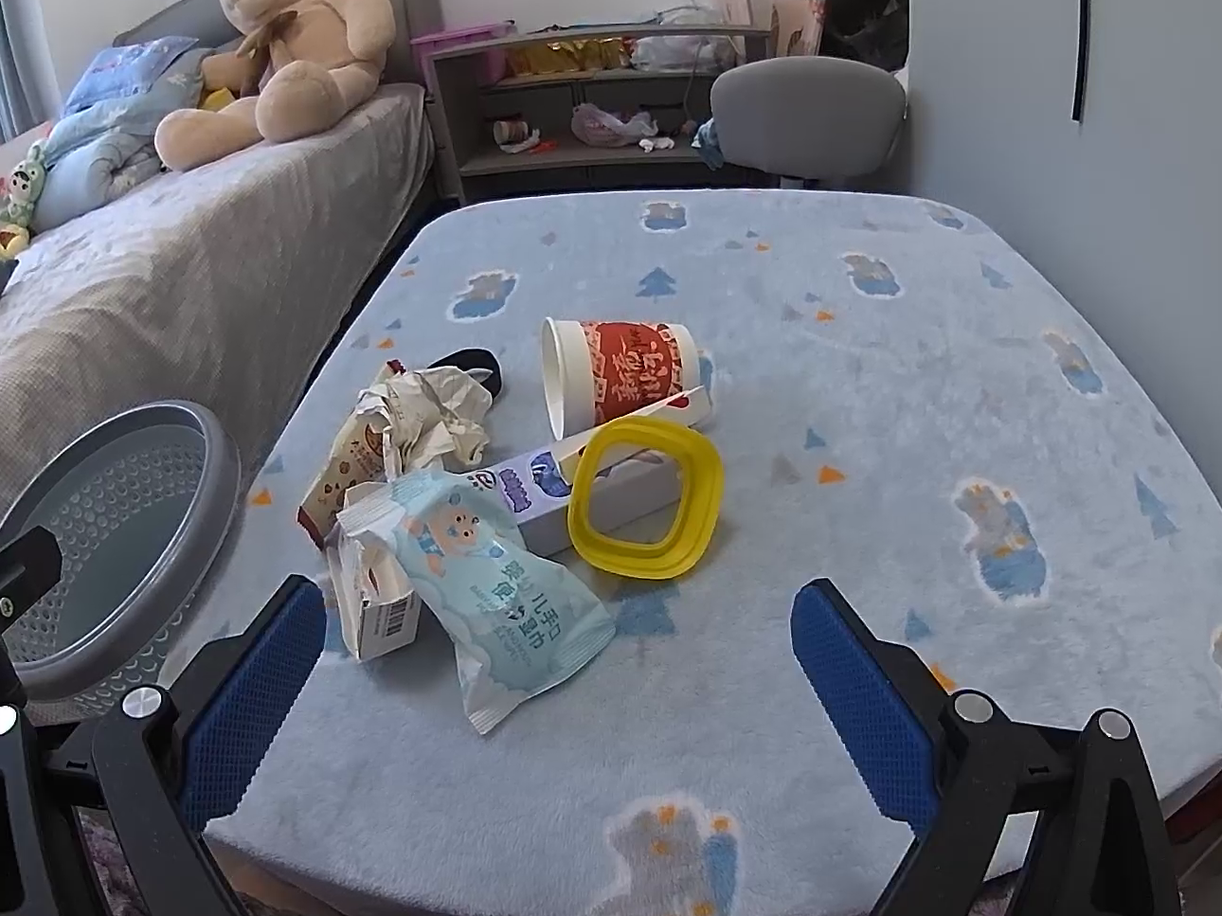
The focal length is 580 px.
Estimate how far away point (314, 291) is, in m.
1.05
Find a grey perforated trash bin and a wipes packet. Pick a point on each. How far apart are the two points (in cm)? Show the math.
Grey perforated trash bin: at (140, 501), depth ≈ 42.8 cm
Wipes packet: at (524, 624), depth ≈ 21.9 cm
Difference across the image ≈ 37.0 cm
Depth difference = 42.8 − 21.9 = 20.9 cm
Distance = √(difference across the image² + depth difference²) = √(37.0² + 20.9²) = 42.5 cm
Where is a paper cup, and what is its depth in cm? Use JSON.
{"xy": [614, 368], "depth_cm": 30.8}
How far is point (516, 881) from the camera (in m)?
0.17
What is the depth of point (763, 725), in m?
0.20
